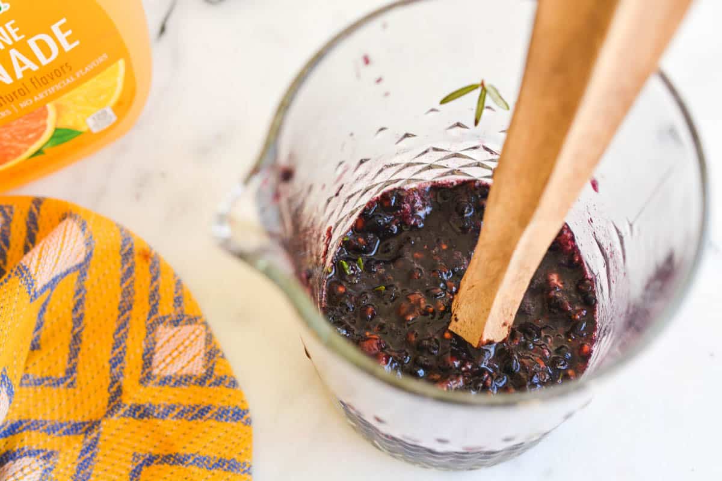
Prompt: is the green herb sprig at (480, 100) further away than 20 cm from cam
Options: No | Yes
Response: Yes

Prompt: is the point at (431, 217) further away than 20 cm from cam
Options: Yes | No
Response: Yes

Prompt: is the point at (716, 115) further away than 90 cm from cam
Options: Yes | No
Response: No

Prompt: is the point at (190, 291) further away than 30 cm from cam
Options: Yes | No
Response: Yes

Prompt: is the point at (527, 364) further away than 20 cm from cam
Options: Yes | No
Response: Yes

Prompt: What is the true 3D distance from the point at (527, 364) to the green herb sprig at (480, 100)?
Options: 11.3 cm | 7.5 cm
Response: 7.5 cm

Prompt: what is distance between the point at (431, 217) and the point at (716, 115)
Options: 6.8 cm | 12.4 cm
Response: 12.4 cm

